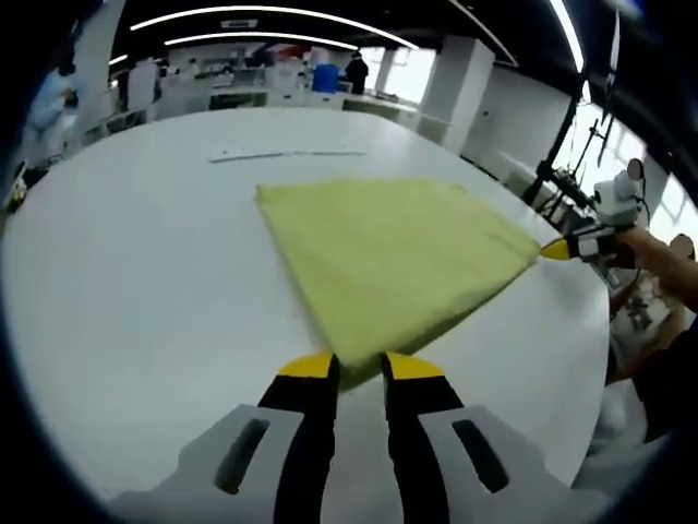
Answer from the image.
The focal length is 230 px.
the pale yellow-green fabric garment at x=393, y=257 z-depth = 0.20 m.
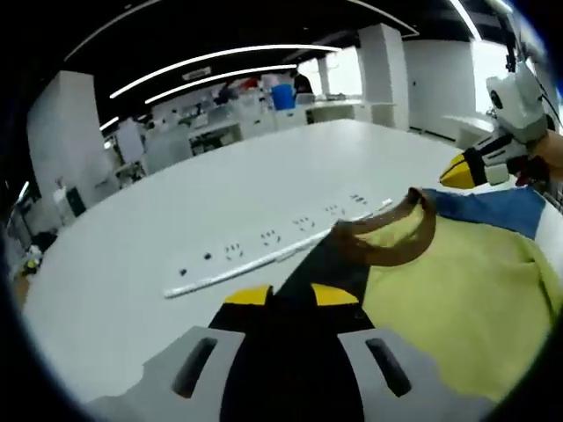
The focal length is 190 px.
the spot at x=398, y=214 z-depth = 0.19 m.
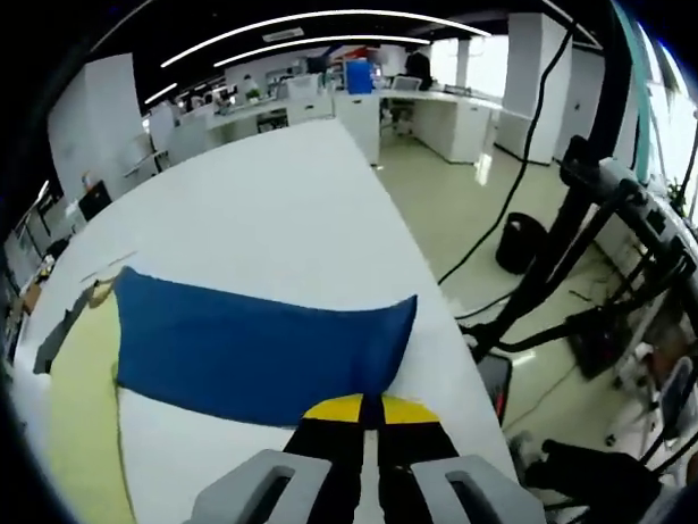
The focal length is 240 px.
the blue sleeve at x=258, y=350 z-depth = 0.18 m.
